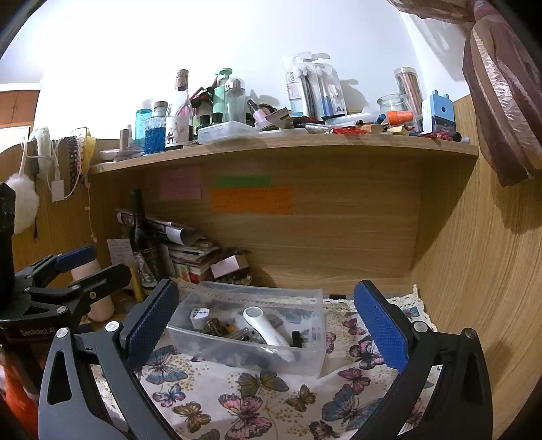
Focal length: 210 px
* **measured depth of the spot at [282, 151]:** 11.7 inches
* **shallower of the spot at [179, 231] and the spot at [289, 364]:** the spot at [289, 364]
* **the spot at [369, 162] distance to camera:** 16.0 inches
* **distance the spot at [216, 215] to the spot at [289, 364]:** 15.7 inches
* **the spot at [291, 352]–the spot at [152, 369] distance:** 9.5 inches
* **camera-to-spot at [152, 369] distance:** 10.0 inches
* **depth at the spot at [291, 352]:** 9.7 inches
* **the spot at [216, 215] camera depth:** 21.2 inches
